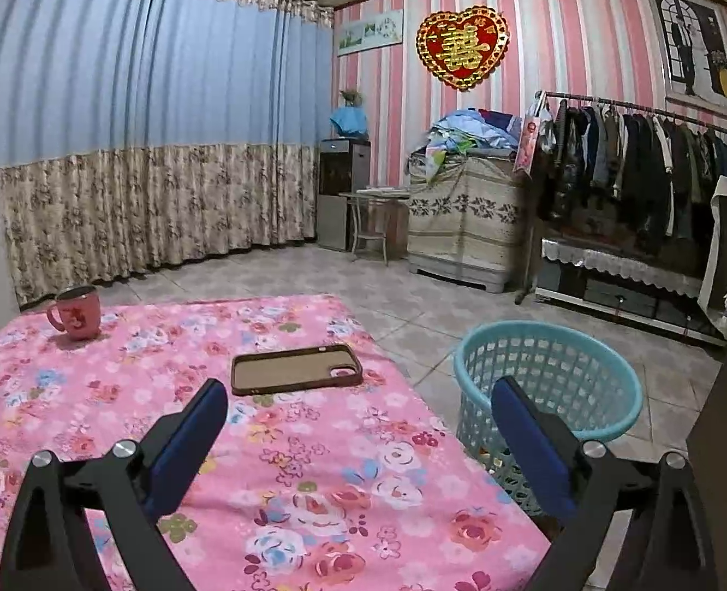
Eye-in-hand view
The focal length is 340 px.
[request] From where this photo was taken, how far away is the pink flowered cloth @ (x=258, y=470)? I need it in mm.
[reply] 230 mm.
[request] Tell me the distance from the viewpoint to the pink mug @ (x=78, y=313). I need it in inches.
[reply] 14.3 in.
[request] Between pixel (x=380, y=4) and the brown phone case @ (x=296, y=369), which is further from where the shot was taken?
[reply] Pixel (x=380, y=4).
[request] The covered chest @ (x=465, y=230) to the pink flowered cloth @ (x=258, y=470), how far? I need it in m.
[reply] 2.067 m.
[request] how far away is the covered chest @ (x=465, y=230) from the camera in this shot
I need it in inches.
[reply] 81.8 in.
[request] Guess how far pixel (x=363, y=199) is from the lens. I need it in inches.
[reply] 109.4 in.
